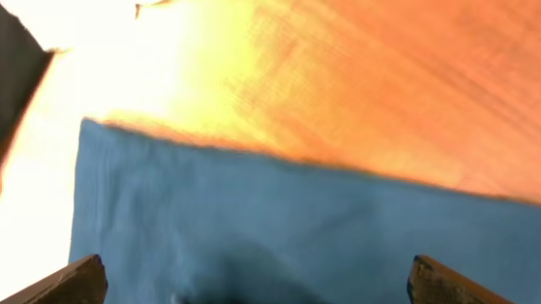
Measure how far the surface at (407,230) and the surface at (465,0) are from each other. 6.9 inches
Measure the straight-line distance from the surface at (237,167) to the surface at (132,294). 4.6 inches
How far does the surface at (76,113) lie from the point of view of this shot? 7.9 inches
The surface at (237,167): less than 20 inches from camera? yes
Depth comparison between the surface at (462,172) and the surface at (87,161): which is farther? the surface at (462,172)
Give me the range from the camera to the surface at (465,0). 9.3 inches
